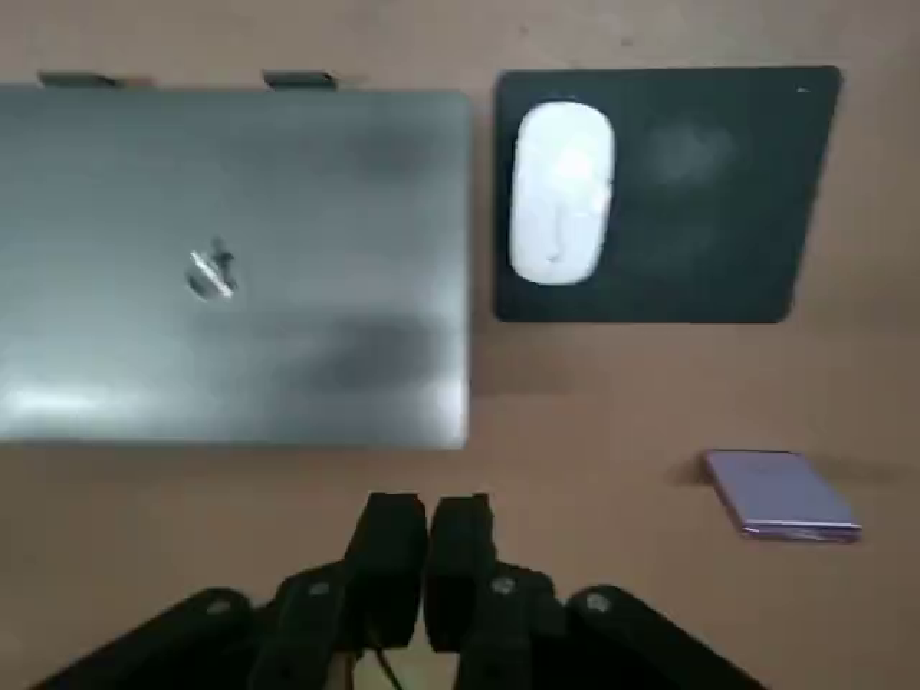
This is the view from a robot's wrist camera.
Input: Is the breadth of the white mouse at (564,209) smaller than 10 centimeters? Reply YES or NO.
Output: YES
Input: What's the 3D distance the grey laptop at (236,266) to the white mouse at (564,209)? (Unit: cm) Reply in plain English.
Output: Looks like 19.8 centimeters.
Input: How long do you think the white mouse at (564,209) is? (Unit: cm) Reply in plain English.
Output: 11.1 centimeters or so.
